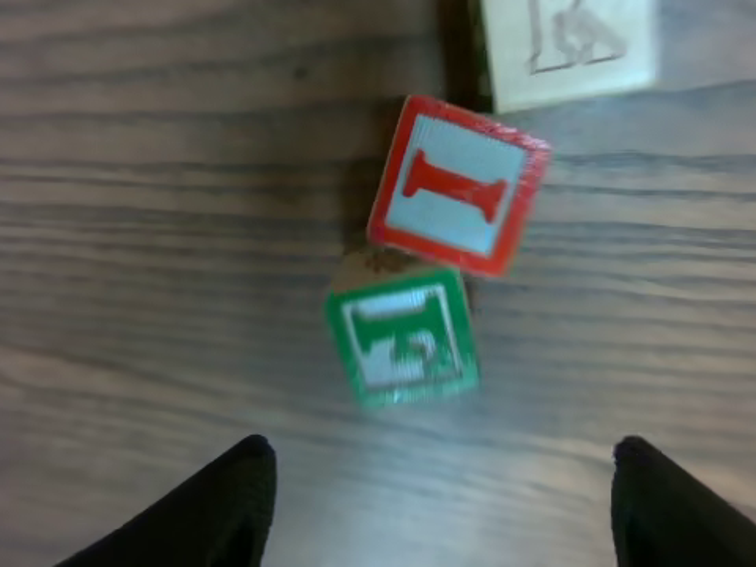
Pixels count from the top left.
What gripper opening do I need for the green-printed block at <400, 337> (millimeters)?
29 mm

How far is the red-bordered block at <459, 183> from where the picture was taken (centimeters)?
10.0 cm

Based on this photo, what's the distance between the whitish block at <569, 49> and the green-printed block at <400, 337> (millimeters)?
65 mm

